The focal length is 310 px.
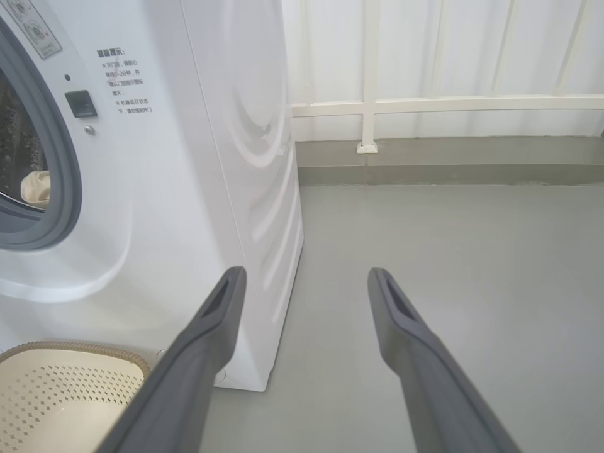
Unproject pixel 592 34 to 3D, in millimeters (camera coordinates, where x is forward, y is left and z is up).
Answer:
(928, -862, 571)

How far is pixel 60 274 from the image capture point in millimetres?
409

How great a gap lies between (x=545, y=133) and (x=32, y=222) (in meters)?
1.517

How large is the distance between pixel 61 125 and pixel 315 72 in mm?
1031

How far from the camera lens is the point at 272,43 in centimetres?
52.0

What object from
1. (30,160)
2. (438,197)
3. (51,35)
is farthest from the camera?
(438,197)

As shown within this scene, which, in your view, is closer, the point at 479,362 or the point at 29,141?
the point at 479,362

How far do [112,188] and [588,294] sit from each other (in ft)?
2.855

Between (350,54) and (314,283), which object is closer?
(314,283)

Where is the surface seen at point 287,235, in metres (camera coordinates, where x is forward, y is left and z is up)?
(0.642, 0.034, -0.019)

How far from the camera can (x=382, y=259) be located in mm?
784

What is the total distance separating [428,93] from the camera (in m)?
1.129

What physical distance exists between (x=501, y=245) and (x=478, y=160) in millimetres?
392

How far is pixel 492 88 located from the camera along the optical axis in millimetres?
1071

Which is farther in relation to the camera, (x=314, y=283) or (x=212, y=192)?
(x=314, y=283)

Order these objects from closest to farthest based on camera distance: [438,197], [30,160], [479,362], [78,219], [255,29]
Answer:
[78,219] < [255,29] < [479,362] < [30,160] < [438,197]

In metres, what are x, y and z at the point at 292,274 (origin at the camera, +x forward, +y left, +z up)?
(0.716, 0.025, -0.112)

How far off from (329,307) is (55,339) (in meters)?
0.502

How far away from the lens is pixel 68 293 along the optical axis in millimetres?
417

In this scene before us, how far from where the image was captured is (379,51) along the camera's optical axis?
108.8cm

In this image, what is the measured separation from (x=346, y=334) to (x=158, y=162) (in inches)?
18.64

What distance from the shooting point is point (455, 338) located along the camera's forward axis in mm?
571

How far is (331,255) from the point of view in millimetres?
814
